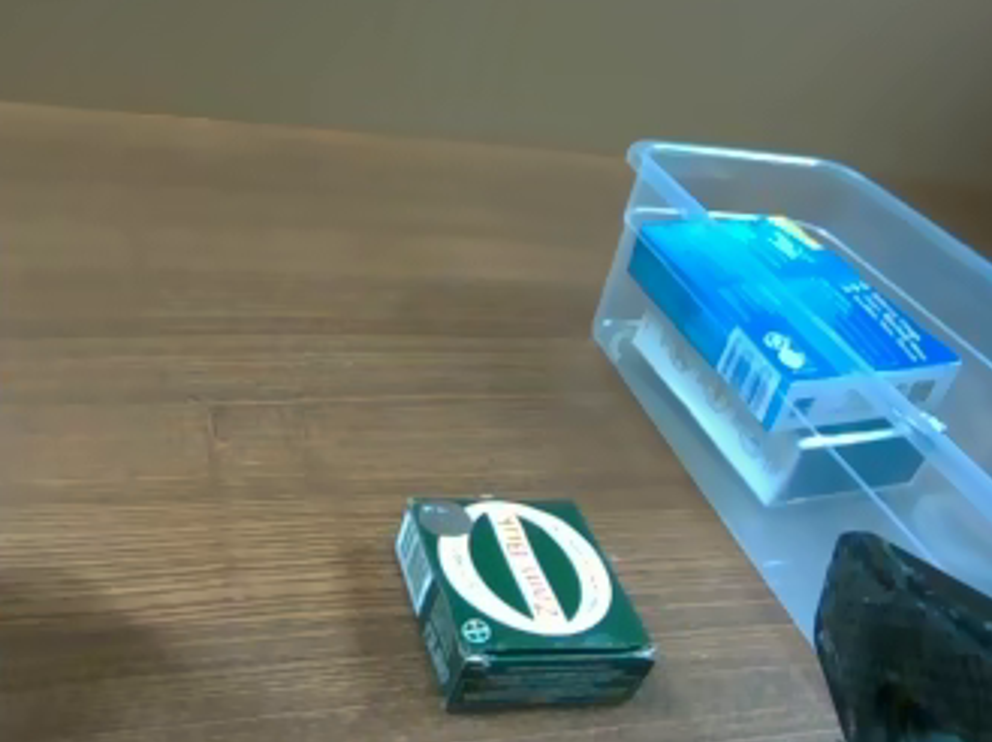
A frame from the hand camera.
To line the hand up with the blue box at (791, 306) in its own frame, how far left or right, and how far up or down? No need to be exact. right 17 cm, then down 12 cm
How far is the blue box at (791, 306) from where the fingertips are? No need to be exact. approx 34 cm
